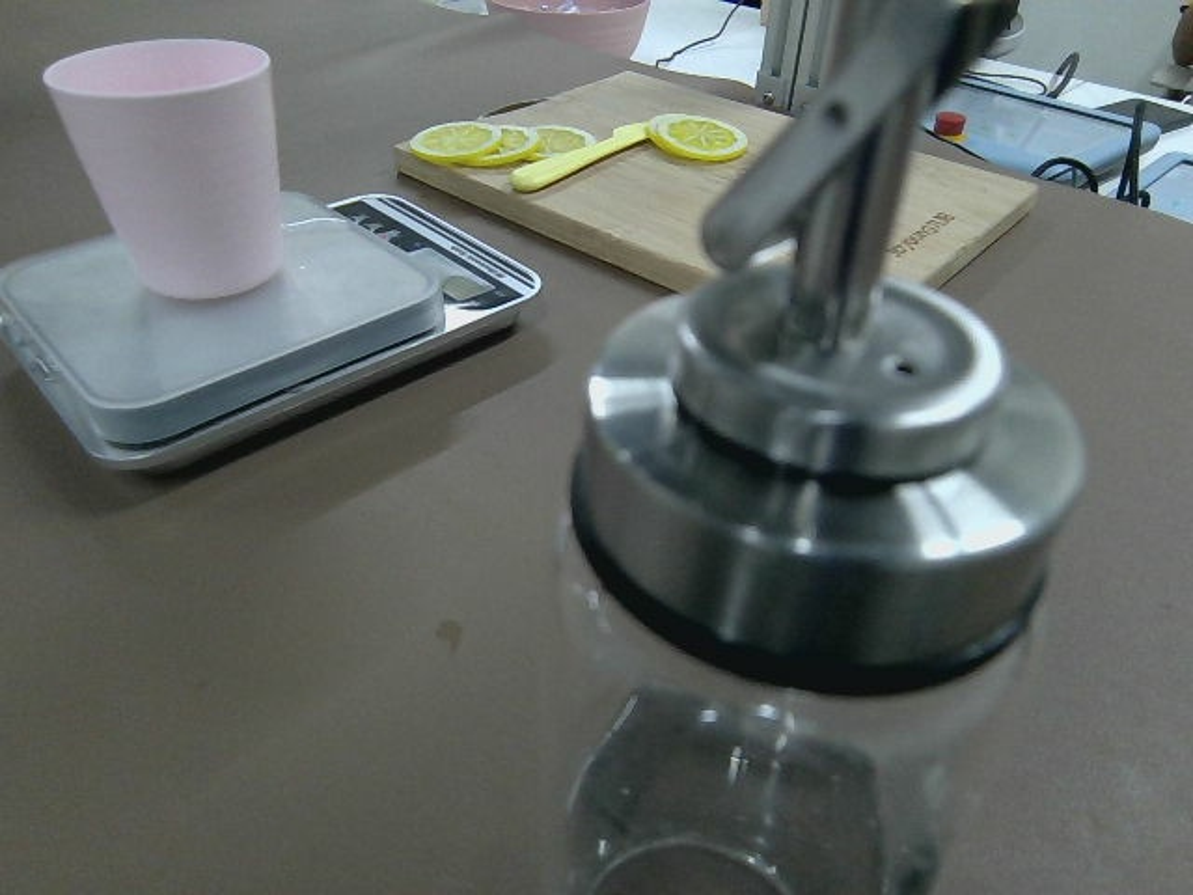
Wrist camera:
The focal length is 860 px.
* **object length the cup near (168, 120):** 10 cm
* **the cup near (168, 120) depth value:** 29 cm
